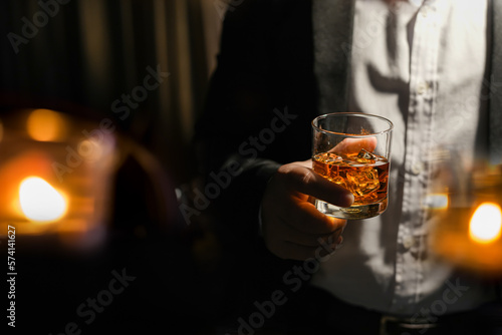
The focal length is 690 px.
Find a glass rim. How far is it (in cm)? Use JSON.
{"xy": [353, 114], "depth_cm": 74.9}
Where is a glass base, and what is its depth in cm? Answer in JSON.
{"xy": [351, 210], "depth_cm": 69.8}
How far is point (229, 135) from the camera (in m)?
0.968
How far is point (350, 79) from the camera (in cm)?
87.1
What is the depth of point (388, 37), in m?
0.892
